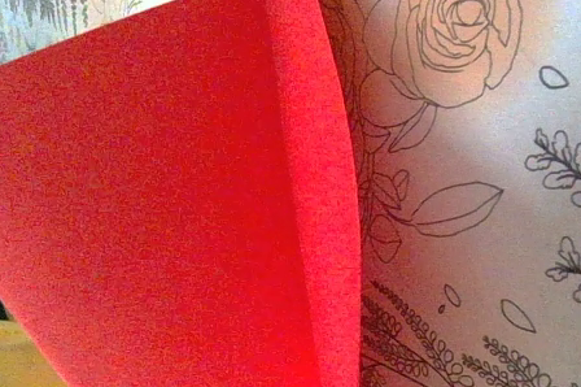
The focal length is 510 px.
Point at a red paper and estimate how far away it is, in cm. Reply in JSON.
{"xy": [167, 238], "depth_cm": 10.4}
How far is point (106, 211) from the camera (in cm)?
9.8
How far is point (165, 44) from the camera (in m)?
0.099
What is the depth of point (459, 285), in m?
0.090
